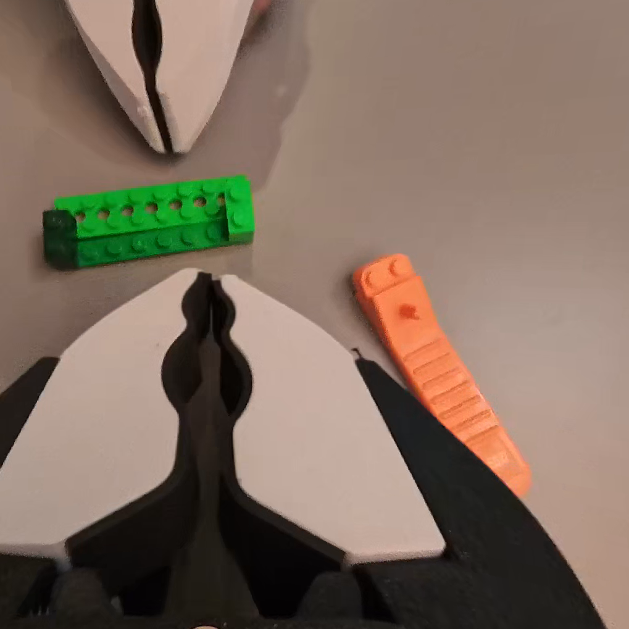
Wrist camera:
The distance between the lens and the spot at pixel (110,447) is 2.8 in.
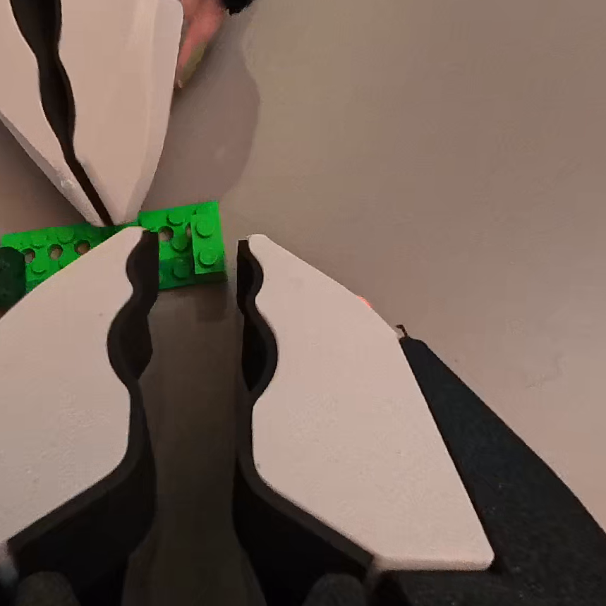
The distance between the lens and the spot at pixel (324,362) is 3.6 in.
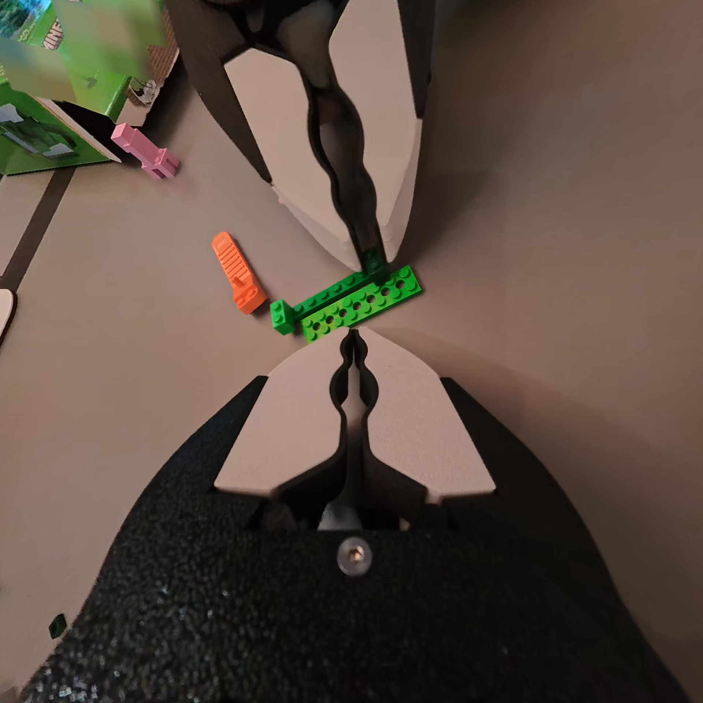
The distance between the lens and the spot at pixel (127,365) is 8.2 in.
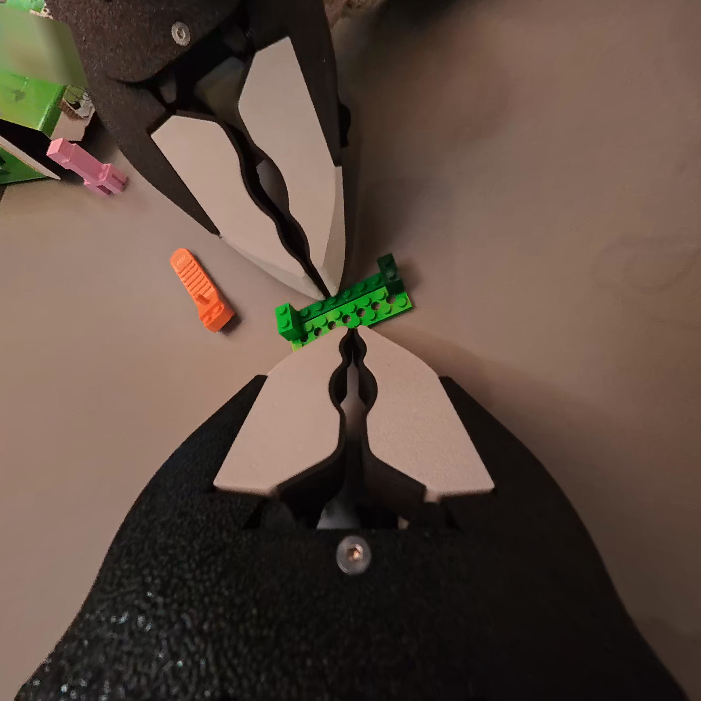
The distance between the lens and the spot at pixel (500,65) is 6.4 in.
